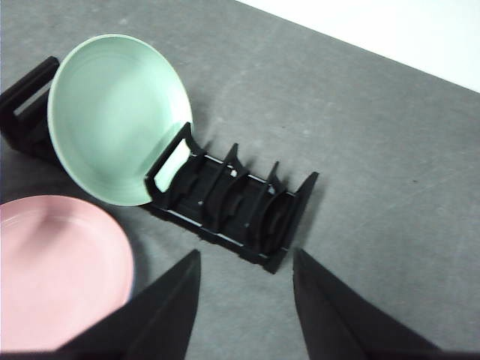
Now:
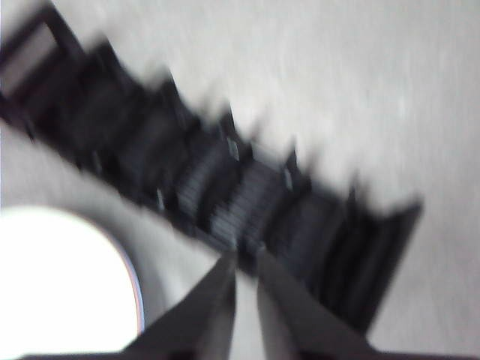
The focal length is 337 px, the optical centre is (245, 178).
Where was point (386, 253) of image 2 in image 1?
[296, 205]
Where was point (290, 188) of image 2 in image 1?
[234, 175]
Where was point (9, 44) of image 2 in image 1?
[25, 81]
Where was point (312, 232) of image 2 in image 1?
[250, 210]
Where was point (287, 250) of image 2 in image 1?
[234, 221]
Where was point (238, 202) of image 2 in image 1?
[196, 191]
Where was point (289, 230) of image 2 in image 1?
[234, 208]
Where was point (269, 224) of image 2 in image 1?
[220, 202]
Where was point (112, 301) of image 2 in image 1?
[103, 263]
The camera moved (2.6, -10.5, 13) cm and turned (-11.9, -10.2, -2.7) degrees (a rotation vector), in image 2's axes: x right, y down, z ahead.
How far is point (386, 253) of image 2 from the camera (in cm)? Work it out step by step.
Same point in image 1: (296, 205)
Lens distortion: small
Without the rotation = (296, 205) rotated by (11.9, 10.2, 2.7) degrees = (361, 138)
Disparity in y = 138 - 253 = -115 px
Pixels from centre = 138 - 178 = -40 px
Depth = (focal length * move down - pixels from centre * move ahead) / disparity = (337 * (-10.5) - (-40) * 13) / (-115) = (-3538.5 - (-520)) / (-115) = -3018.5 / (-115) = 26.2 cm
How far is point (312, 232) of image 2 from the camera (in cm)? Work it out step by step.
Same point in image 1: (250, 210)
Lens distortion: small
Without the rotation = (250, 210) rotated by (11.9, 10.2, 2.7) degrees = (311, 141)
Disparity in y = 141 - 232 = -91 px
Pixels from centre = 141 - 178 = -37 px
Depth = (focal length * move down - pixels from centre * move ahead) / disparity = (337 * (-10.5) - (-37) * 13) / (-91) = (-3538.5 - (-481)) / (-91) = -3057.5 / (-91) = 33.6 cm
